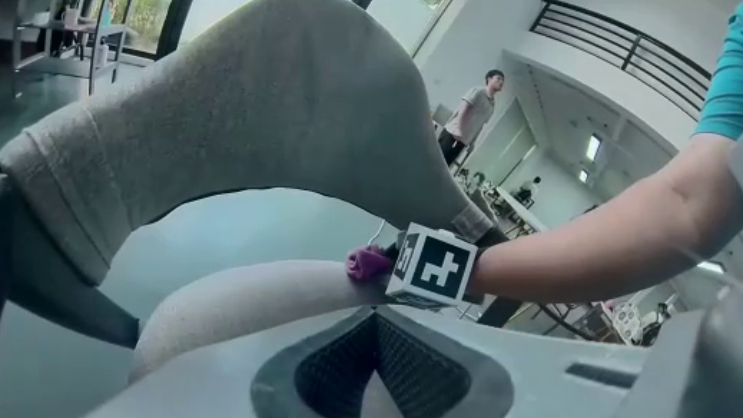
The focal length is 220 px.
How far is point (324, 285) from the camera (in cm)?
31.2
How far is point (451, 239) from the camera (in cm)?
21.6
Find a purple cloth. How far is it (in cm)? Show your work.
Location: (365, 262)
Opposite edges: (347, 270), (384, 256)
Span in pixels = √((384 - 347)² + (270 - 256)²) = 40 px
Real span ≈ 6.7 cm
Distance from the camera = focal length × real span / span in pixels = 220 × 6.7 / 40 = 36.9 cm
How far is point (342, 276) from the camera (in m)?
0.344
